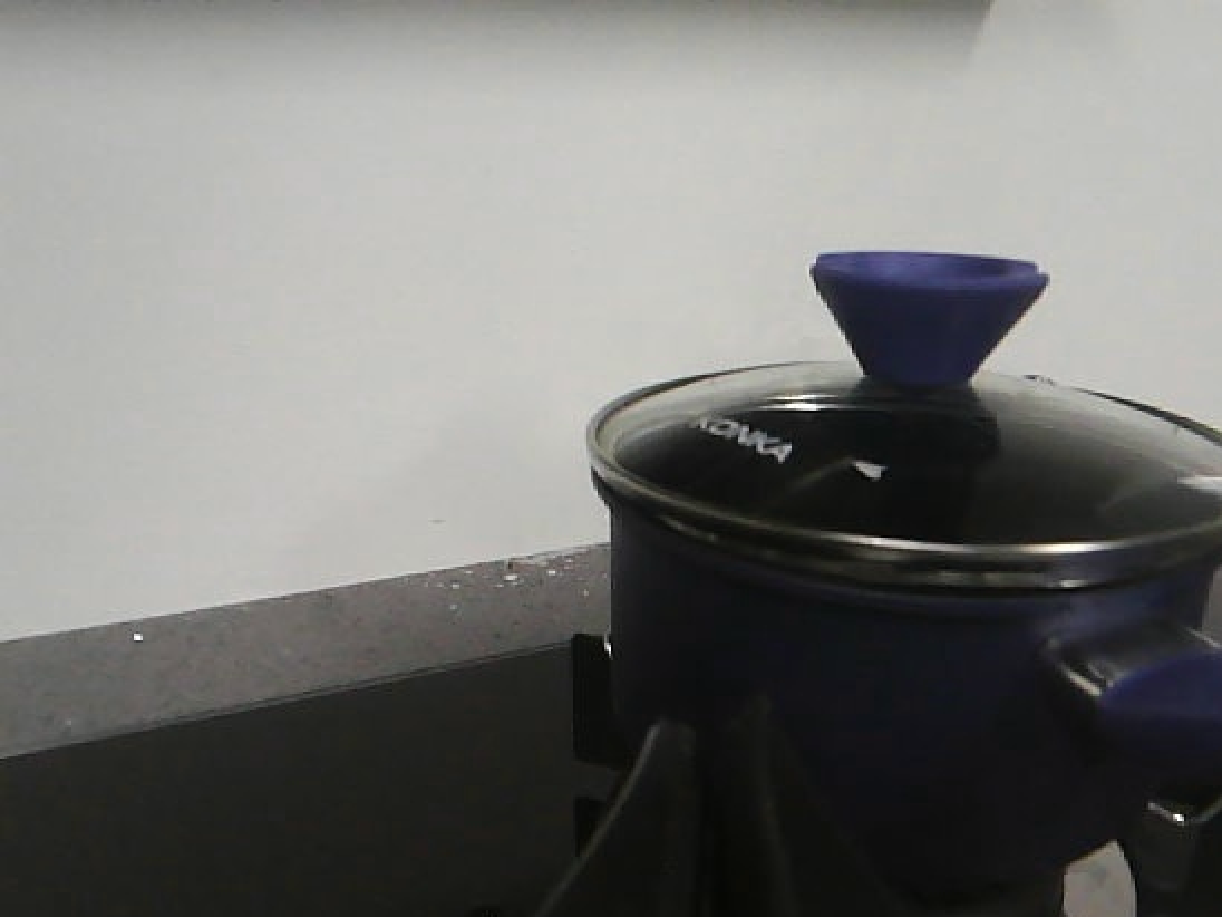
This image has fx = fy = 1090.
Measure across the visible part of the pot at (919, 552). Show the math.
Actual size ≈ 15.9 cm
Edges: (933, 254), (1055, 869)
Apparent size = sqrt((1055 - 933)^2 + (869 - 254)^2) = 627 px
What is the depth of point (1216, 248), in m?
0.666
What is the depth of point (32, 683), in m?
0.431
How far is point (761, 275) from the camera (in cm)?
54.6
